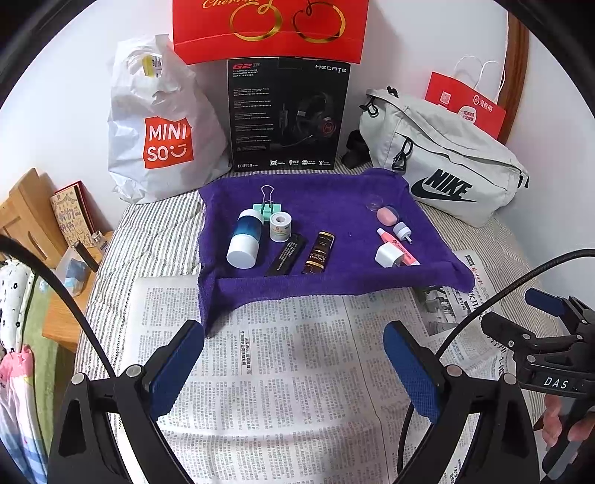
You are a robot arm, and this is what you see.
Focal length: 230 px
[request] What is the true 3D distance from the white charger seen at [386, 255] to the purple towel seen at [327, 201]?
(1) 15 centimeters (2) 26 centimeters (3) 77 centimeters (4) 45 centimeters
[reply] (1) 15 centimeters
[request] So how far away from us is the black stick seen at [287, 254] in this picture?
(1) 9 centimeters (2) 16 centimeters (3) 29 centimeters
[reply] (3) 29 centimeters
[request] Depth reading at the pink capsule seen at [386, 215]?
(1) 34 centimeters (2) 117 centimeters (3) 63 centimeters (4) 18 centimeters
[reply] (1) 34 centimeters
[request] Let me know the depth of the purple towel seen at [327, 201].
(1) 78 centimeters (2) 54 centimeters (3) 38 centimeters
[reply] (3) 38 centimeters
[request] How far is the white Miniso bag seen at [160, 126] from where the picture was taken?
(1) 12 centimeters (2) 26 centimeters
[reply] (2) 26 centimeters
[request] Who's closer to the camera, the black headset box seen at [286, 115] or the white charger seen at [386, 255]?
(1) the white charger (2) the black headset box
[reply] (1) the white charger
